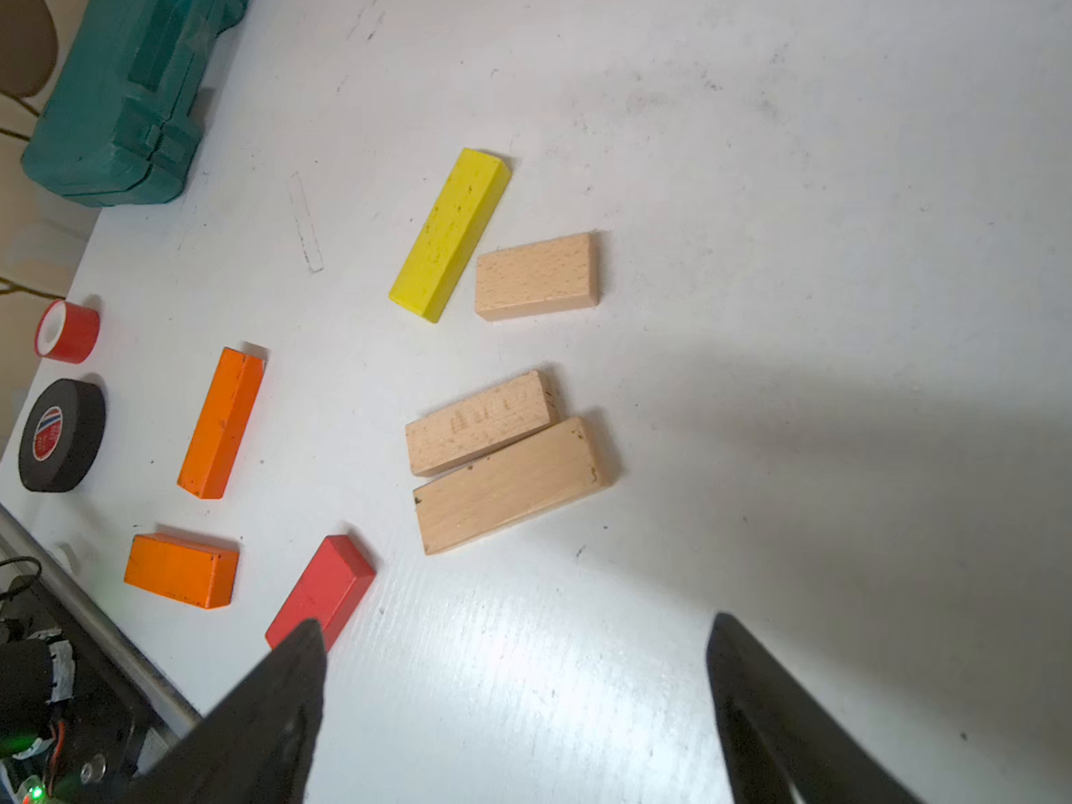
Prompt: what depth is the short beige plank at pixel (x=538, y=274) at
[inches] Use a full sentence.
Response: Looking through the camera, the short beige plank at pixel (x=538, y=274) is about 8.6 in away.

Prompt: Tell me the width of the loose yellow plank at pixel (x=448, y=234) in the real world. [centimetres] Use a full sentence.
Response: Width-wise, the loose yellow plank at pixel (x=448, y=234) comes in at 3.2 cm.

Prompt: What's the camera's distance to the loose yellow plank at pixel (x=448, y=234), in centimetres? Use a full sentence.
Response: Relative to the camera, the loose yellow plank at pixel (x=448, y=234) sits at a depth of 25.0 cm.

